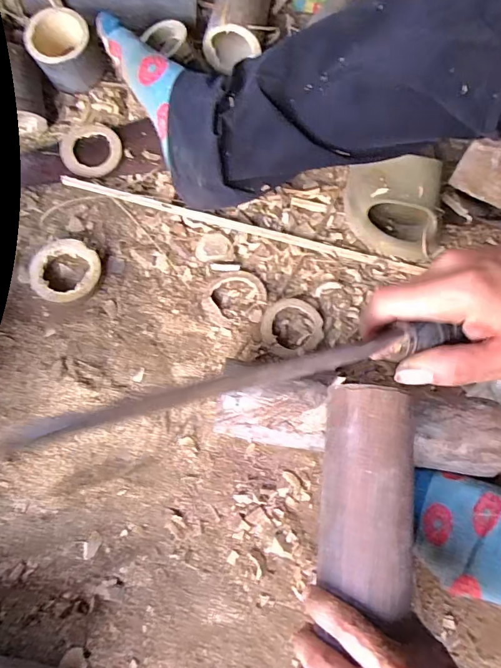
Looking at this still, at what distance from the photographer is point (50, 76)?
20.39 inches

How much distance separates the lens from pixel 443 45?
384mm

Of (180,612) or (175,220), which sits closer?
(180,612)

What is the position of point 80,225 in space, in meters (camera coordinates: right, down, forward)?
(-0.195, -0.125, 0.504)

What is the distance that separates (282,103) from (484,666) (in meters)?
0.560

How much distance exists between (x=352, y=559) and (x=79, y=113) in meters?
0.573

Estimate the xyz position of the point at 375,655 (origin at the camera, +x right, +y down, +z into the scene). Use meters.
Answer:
(0.081, 0.207, 0.282)

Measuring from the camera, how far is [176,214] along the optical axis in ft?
1.671

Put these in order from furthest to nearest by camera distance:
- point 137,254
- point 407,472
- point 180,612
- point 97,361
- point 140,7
point 140,7 → point 137,254 → point 97,361 → point 180,612 → point 407,472

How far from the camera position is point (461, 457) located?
1.315 feet

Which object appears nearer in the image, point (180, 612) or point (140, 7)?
point (180, 612)

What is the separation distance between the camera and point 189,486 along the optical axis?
1.389ft

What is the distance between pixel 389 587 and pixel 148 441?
24.5 cm

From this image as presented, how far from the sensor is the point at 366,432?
333 mm

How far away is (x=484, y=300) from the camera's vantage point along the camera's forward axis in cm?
22.5

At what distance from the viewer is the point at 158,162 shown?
0.531 metres

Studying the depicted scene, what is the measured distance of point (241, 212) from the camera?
52.3 cm

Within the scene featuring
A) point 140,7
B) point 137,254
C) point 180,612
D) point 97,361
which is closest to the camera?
point 180,612

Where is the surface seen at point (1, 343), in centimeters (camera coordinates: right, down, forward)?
(-26.2, 1.0, 46.1)

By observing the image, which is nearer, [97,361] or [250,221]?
[97,361]

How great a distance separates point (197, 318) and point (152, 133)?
24.1cm

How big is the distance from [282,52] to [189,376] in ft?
1.106

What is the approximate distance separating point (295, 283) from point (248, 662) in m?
0.367
